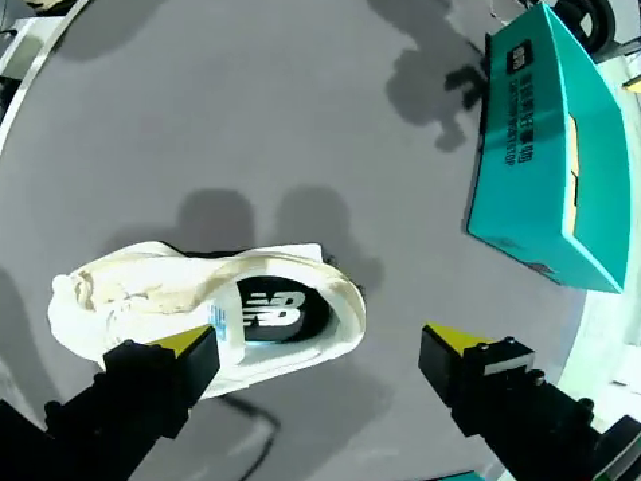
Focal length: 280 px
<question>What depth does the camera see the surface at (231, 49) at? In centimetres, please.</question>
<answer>Roughly 25.1 cm.</answer>
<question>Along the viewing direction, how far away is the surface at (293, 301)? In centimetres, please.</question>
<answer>Close to 22.9 cm.</answer>
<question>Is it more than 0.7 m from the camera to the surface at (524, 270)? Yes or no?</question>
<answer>No</answer>
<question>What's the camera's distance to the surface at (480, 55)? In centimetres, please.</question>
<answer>Somewhere near 33.3 cm.</answer>
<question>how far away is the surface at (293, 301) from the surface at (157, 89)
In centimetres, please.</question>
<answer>Around 25.7 cm, point to point.</answer>
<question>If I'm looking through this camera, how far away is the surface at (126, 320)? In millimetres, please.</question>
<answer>Around 172 mm.</answer>
